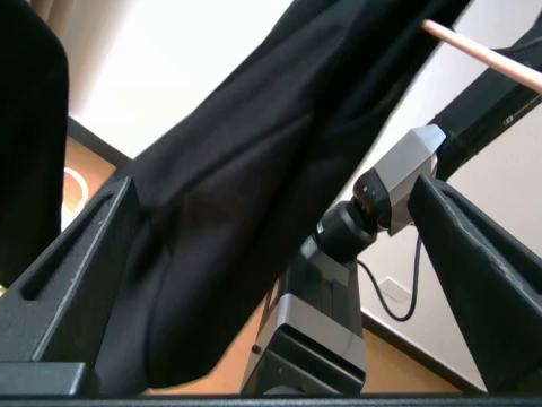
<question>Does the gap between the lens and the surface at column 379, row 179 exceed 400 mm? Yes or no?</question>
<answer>yes</answer>
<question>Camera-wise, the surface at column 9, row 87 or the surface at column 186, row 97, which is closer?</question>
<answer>The surface at column 9, row 87 is closer.</answer>
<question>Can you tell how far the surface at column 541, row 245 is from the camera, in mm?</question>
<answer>About 1571 mm from the camera.</answer>
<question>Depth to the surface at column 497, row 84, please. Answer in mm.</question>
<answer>Roughly 447 mm from the viewpoint.</answer>
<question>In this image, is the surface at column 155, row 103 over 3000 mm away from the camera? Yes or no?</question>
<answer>no</answer>
